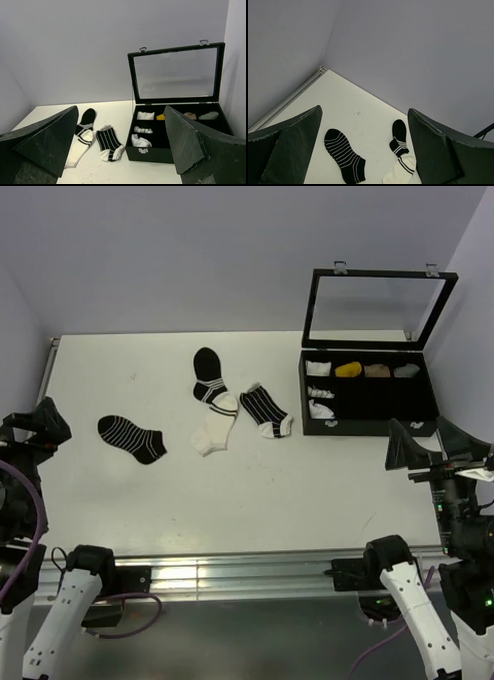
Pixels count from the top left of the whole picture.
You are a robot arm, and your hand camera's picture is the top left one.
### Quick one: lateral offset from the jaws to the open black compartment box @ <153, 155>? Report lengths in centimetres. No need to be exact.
10 cm right.

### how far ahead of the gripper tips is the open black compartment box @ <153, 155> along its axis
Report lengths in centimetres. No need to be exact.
8 cm.

